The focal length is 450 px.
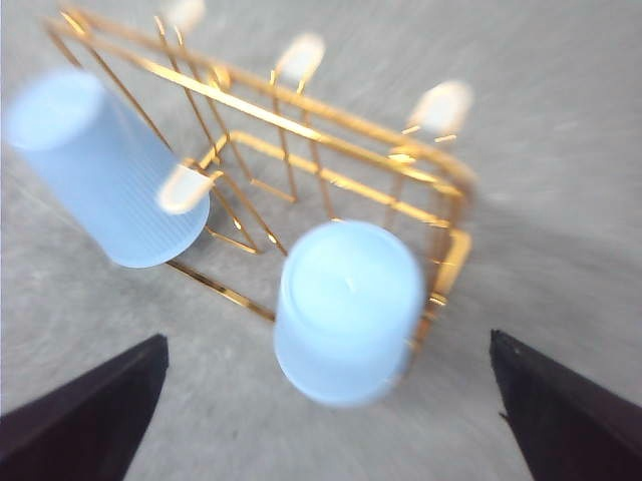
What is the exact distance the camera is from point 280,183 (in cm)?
38.5

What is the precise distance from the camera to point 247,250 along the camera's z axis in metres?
0.362

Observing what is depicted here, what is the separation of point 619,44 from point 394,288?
1.224ft

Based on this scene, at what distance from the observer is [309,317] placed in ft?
0.585

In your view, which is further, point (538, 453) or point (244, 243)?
point (244, 243)

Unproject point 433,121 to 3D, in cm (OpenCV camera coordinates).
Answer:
(4.9, -5.5, 21.2)

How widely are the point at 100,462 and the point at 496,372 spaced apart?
84 mm

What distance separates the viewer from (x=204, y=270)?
1.181 feet

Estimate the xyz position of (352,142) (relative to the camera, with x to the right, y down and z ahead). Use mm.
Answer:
(20, -84, 393)

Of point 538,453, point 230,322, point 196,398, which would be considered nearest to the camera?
point 538,453

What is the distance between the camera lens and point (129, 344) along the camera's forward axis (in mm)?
341

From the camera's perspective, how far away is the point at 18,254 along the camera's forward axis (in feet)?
1.273

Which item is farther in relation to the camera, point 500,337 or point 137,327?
point 137,327

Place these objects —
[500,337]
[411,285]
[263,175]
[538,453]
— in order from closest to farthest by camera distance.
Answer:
[538,453] < [500,337] < [411,285] < [263,175]

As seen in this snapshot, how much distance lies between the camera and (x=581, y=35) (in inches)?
16.25

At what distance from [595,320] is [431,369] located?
115mm

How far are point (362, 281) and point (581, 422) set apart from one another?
0.359ft

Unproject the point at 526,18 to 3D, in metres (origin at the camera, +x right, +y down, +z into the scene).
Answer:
(0.185, -0.208, 0.429)

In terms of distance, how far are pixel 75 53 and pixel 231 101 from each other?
40.2 cm

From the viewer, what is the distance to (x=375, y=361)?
197mm

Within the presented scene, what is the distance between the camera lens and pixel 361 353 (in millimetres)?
180

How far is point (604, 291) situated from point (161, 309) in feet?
1.056

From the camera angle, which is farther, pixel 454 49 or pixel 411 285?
pixel 454 49
